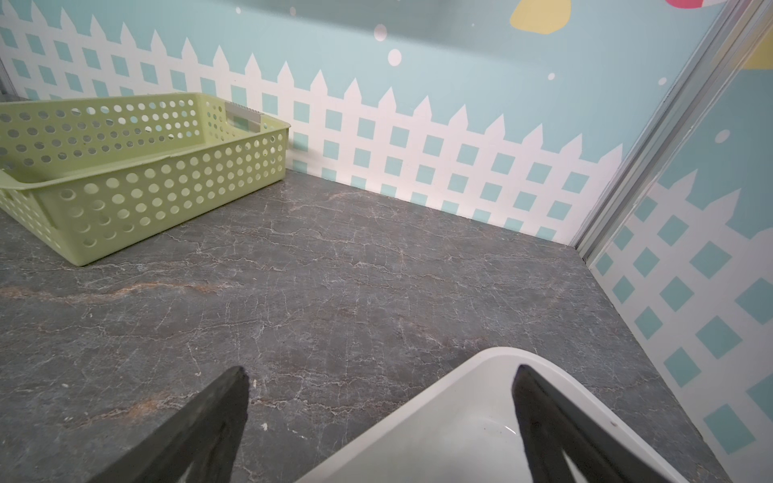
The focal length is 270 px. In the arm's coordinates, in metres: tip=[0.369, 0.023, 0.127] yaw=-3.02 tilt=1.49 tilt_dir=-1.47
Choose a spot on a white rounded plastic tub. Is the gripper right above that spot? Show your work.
White rounded plastic tub: at (449, 438)
Where the gripper would land: (354, 460)
Error right in the picture ≈ 0.074 m
Error up in the picture ≈ 0.038 m
Picture right, in the arm's axes = (cos(yaw), sin(yaw)) = (cos(-3.02), sin(-3.02)) = (-0.993, -0.121)
Picture up, in the arm's axes = (-sin(yaw), cos(yaw)) = (0.121, -0.993)
Move = error right × picture right + error up × picture up = 0.074 × (-0.993, -0.121) + 0.038 × (0.121, -0.993) = (-0.069, -0.047) m
Goal = tip + move = (0.369, 0.023) + (-0.069, -0.047) = (0.300, -0.024) m
Distance to move = √((-0.069)² + (-0.047)²) = 0.083 m
Lined up (within 0.02 m)? 0.083 ≥ 0.02, so no
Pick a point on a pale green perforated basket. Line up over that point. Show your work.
Pale green perforated basket: at (108, 202)
Where the gripper would land: (354, 460)
Error right in the picture ≈ -0.240 m
Error up in the picture ≈ 0.174 m
Picture right, in the arm's axes = (cos(yaw), sin(yaw)) = (cos(-3.02), sin(-3.02)) = (-0.993, -0.121)
Picture up, in the arm's axes = (-sin(yaw), cos(yaw)) = (0.121, -0.993)
Move = error right × picture right + error up × picture up = -0.240 × (-0.993, -0.121) + 0.174 × (0.121, -0.993) = (0.259, -0.144) m
Goal = tip + move = (0.369, 0.023) + (0.259, -0.144) = (0.628, -0.121) m
Distance to move = √(0.259² + (-0.144)²) = 0.296 m
Lined up already (within 0.02 m)? 0.296 ≥ 0.02, so no
